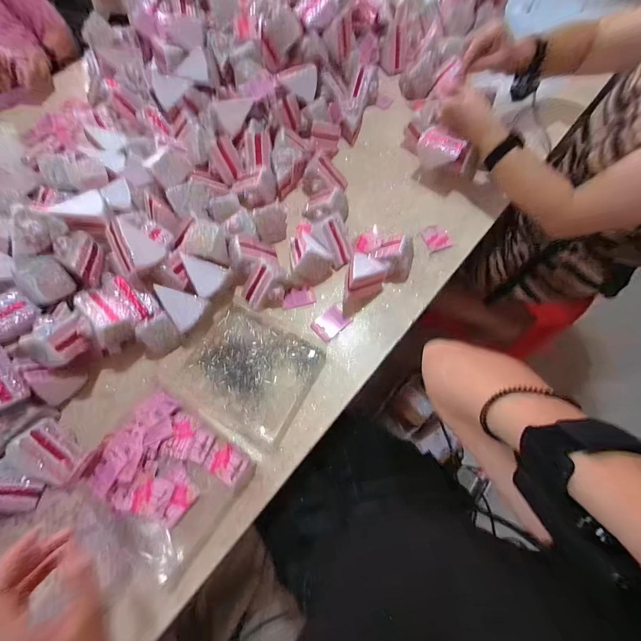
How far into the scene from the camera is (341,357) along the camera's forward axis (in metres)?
0.512

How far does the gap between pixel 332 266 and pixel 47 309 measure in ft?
1.506

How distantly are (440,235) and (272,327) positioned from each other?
0.366 metres

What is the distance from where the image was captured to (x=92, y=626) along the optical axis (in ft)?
0.810

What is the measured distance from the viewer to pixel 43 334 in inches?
16.41

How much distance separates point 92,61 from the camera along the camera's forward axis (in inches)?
28.60

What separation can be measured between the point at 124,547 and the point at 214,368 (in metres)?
0.259

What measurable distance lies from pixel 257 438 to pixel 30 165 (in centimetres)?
67.6

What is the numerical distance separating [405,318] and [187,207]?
0.436m

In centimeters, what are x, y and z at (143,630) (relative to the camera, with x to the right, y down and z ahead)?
(-21.7, 38.2, 37.1)

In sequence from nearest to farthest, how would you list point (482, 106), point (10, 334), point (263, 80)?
1. point (10, 334)
2. point (482, 106)
3. point (263, 80)

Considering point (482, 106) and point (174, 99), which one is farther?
point (174, 99)

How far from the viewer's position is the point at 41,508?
1.422 feet

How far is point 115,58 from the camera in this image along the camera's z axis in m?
0.720

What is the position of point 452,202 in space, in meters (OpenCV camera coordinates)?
(0.271, -0.242, 0.619)

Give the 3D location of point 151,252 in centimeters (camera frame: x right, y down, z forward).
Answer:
(-27.2, -11.0, 48.7)

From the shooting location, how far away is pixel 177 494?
423 mm

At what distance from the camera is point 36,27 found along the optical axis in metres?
0.835

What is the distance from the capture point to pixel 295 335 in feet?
1.689

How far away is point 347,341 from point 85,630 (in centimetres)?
42.1

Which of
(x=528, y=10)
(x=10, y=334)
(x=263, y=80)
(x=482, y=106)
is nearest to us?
(x=10, y=334)

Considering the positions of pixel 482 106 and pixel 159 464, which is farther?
pixel 482 106

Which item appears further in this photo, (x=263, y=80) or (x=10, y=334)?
(x=263, y=80)
